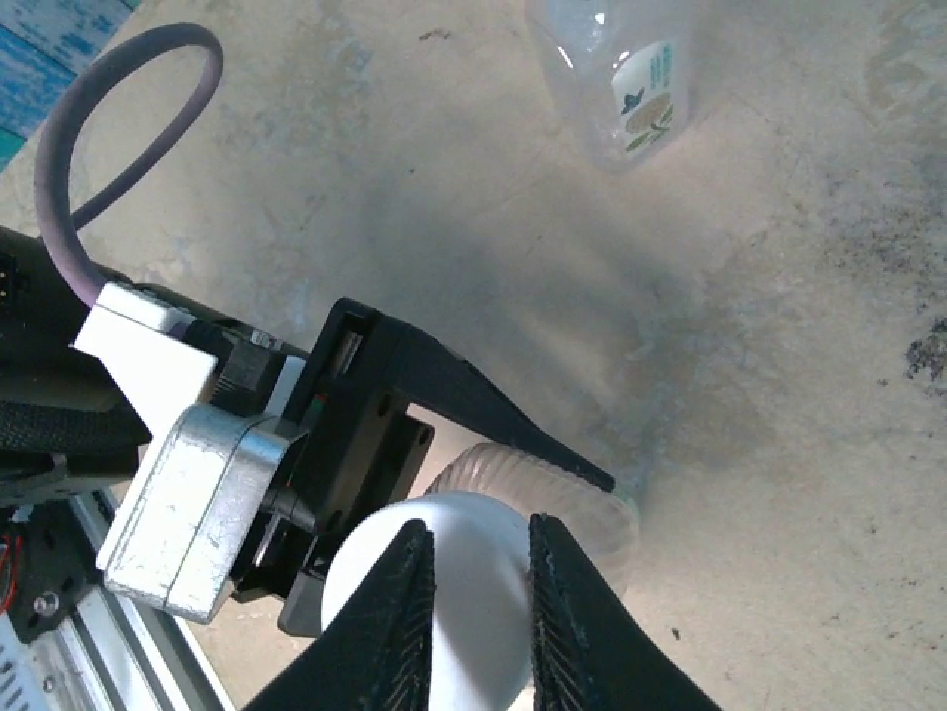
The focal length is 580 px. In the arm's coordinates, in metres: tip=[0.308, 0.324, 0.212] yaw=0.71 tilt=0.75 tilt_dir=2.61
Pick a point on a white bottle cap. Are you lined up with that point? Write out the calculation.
White bottle cap: at (463, 571)
Spot straight below the gripper: (486, 548)
Gap right in the image ≈ -0.003 m
Gap up in the image ≈ -0.004 m
Image right, in the arm's axes = (cos(yaw), sin(yaw)) = (cos(0.71), sin(0.71)) = (0.758, 0.652)
Image up, in the arm's axes = (-sin(yaw), cos(yaw)) = (-0.652, 0.758)
Move = gap right × image right + gap up × image up = -0.003 × (0.758, 0.652) + (-0.004) × (-0.652, 0.758) = (0.000, -0.005) m
Target = tip + move = (0.308, 0.324) + (0.000, -0.005) = (0.308, 0.319) m
Length of the move = √(0.000² + (-0.005)²) = 0.005 m
Lined up (within 0.02 m)? 0.005 < 0.02, so yes
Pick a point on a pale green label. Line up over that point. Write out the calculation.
Pale green label: at (629, 74)
Spot straight below the gripper: (486, 548)
Gap right in the image ≈ 0.029 m
Gap up in the image ≈ 0.174 m
Image right, in the arm's axes = (cos(yaw), sin(yaw)) = (cos(0.71), sin(0.71)) = (0.758, 0.652)
Image up, in the arm's axes = (-sin(yaw), cos(yaw)) = (-0.652, 0.758)
Move = gap right × image right + gap up × image up = 0.029 × (0.758, 0.652) + 0.174 × (-0.652, 0.758) = (-0.091, 0.151) m
Target = tip + move = (0.308, 0.324) + (-0.091, 0.151) = (0.217, 0.475) m
Length of the move = √((-0.091)² + 0.151²) = 0.176 m
Lined up already (within 0.02 m)? 0.176 ≥ 0.02, so no
